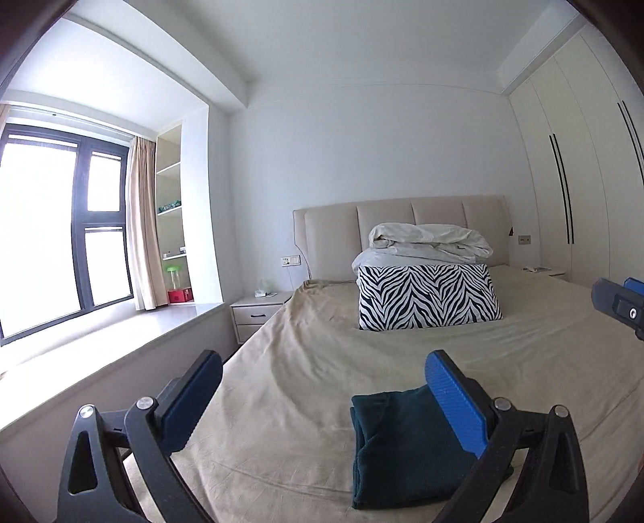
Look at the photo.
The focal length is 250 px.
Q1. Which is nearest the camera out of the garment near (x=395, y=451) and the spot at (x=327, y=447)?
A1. The garment near (x=395, y=451), by the look of it.

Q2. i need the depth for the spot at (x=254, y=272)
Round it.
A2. Approximately 7 feet.

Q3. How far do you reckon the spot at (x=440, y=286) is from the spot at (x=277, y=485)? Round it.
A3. Just about 3 feet.

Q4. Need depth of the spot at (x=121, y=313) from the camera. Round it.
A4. That's 5 feet.

